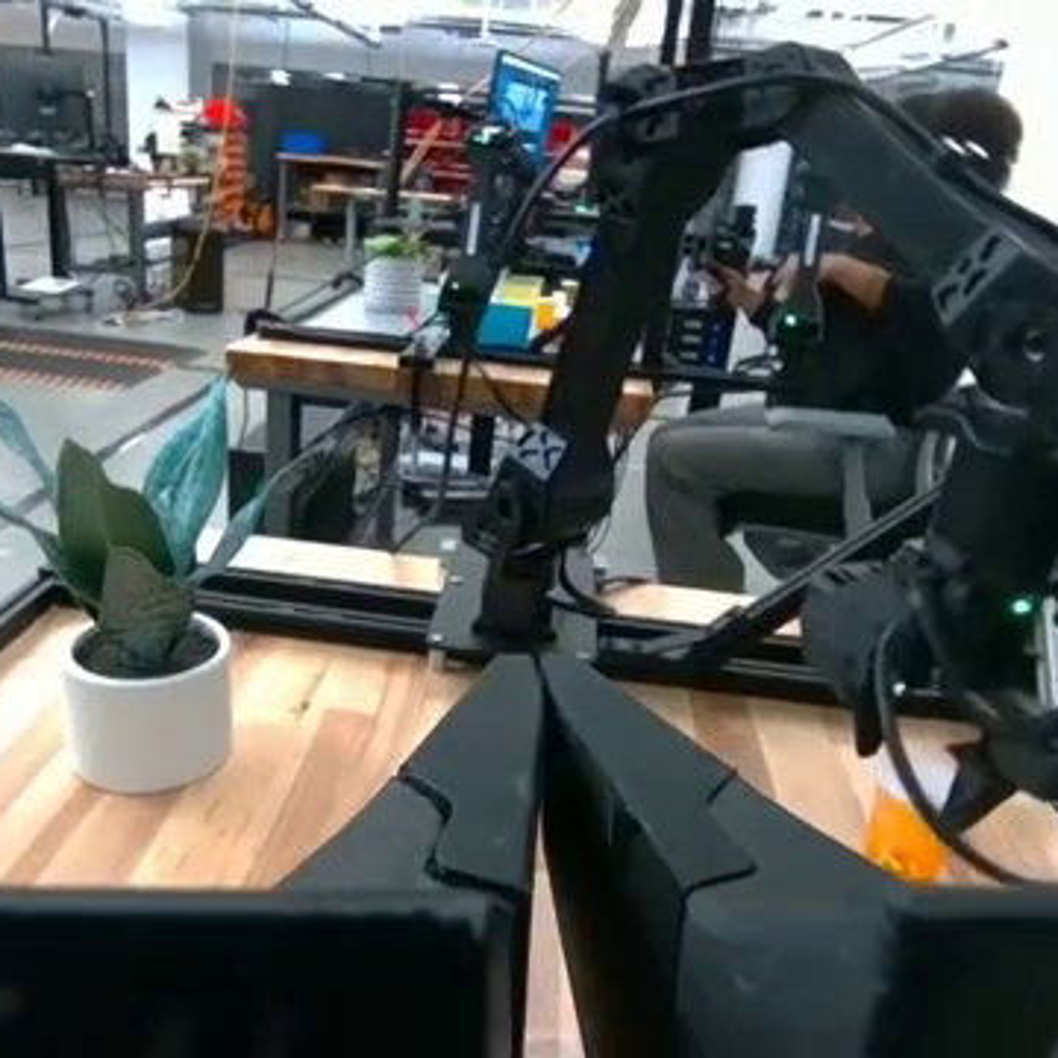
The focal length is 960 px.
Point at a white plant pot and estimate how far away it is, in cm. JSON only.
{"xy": [148, 724], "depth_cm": 54.6}
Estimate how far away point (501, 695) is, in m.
0.092
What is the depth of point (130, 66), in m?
4.668
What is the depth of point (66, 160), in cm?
478.4
